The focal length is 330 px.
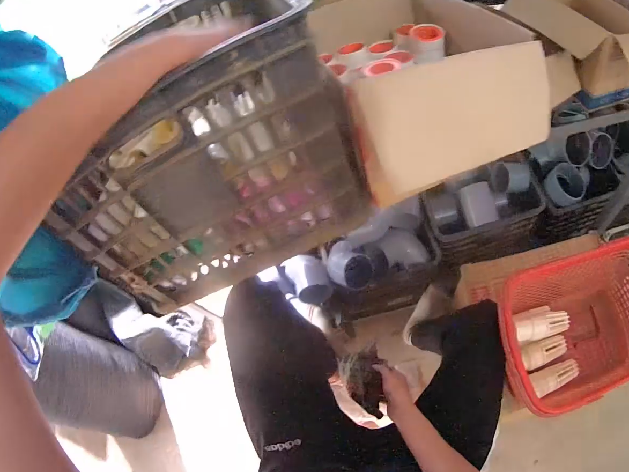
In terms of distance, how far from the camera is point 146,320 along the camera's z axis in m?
1.266

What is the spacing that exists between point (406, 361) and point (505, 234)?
1.773 ft

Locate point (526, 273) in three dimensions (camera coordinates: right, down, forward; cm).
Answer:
(45.4, 9.0, 61.1)

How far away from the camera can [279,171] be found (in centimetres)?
32.9

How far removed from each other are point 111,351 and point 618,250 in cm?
175.6

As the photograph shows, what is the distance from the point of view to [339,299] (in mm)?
938

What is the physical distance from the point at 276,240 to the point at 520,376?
49.7 centimetres

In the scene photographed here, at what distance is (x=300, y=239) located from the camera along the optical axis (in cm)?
42.3

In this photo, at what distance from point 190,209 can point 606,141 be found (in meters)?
1.172

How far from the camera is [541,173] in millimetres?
803

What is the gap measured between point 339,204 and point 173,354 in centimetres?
120.2

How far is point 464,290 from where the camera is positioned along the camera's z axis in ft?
2.707

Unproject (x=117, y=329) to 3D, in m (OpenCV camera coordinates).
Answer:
(-0.867, 0.414, 1.228)

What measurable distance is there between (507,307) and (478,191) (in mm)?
405

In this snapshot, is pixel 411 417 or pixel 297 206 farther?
pixel 411 417

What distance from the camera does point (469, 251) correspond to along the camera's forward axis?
91.0 cm

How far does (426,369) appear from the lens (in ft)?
3.346

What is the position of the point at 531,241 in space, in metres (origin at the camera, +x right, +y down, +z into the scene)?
(0.642, 0.024, 0.837)

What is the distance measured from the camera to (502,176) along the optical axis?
33.30 inches
